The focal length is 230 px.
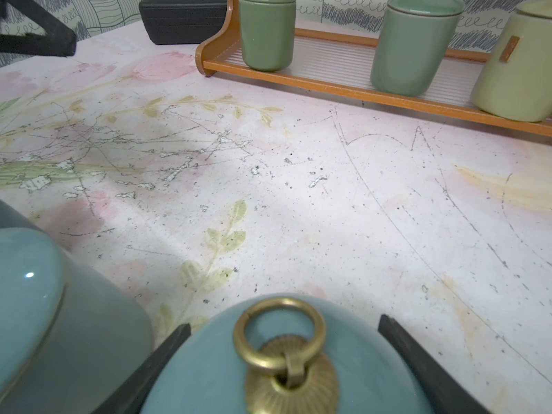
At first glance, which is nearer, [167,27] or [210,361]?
[210,361]

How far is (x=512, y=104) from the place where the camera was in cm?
23.3

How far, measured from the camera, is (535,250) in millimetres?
182

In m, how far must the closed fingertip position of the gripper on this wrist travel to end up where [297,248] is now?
0.10

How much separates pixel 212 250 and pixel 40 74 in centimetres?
46.6

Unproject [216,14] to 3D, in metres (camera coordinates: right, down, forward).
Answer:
(-0.107, -0.327, 0.419)

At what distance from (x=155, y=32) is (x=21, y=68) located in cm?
23.4

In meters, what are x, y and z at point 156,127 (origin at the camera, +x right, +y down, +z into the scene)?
(-0.151, -0.094, 0.299)

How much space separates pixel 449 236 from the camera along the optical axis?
193mm

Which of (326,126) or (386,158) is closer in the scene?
(386,158)

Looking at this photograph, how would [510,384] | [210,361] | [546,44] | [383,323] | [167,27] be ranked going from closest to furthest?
[210,361] → [383,323] → [510,384] → [546,44] → [167,27]

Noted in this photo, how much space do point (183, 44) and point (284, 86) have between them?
0.26 meters

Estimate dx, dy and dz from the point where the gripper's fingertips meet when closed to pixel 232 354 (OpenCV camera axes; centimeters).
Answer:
(-1.6, -1.1, -3.1)

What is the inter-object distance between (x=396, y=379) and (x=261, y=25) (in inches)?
13.53

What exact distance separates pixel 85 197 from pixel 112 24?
1.789ft

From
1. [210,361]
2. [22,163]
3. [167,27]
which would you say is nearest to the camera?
[210,361]

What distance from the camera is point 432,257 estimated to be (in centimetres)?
18.3

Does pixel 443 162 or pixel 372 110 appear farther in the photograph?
pixel 372 110

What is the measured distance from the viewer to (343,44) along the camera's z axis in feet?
1.32

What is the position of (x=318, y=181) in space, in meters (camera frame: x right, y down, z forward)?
(0.044, -0.024, 0.235)

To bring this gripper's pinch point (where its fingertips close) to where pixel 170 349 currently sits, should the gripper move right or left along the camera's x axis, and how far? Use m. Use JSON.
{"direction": "left", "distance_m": 0.040}

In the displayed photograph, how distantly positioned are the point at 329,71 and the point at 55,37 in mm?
320

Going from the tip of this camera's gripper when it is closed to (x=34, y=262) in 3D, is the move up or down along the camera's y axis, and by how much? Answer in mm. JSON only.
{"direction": "up", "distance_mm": 28}

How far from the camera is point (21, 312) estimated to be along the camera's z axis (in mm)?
84

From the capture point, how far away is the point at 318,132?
28.2cm

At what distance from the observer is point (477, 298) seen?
0.16 meters

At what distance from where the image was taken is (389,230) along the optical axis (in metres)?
0.20
